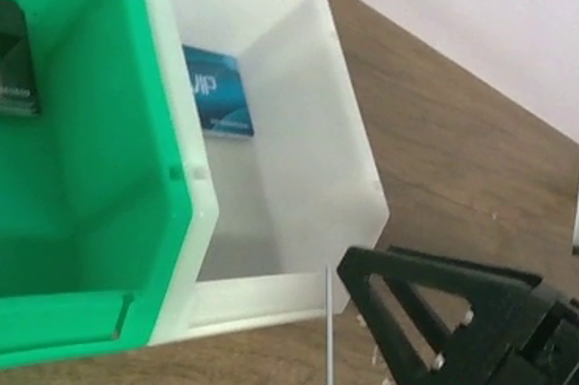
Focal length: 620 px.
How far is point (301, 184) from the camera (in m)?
0.35
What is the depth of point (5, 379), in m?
0.24
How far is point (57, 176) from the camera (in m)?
0.28
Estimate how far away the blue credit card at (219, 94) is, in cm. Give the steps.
Actual span ≈ 5.3 cm
Edge pixels: (208, 51), (229, 134)
Apparent span = √((229 − 208)² + (134 − 51)²) = 86 px
Depth = focal length × actual span ÷ apparent span = 620 × 5.3 ÷ 86 = 38.2 cm
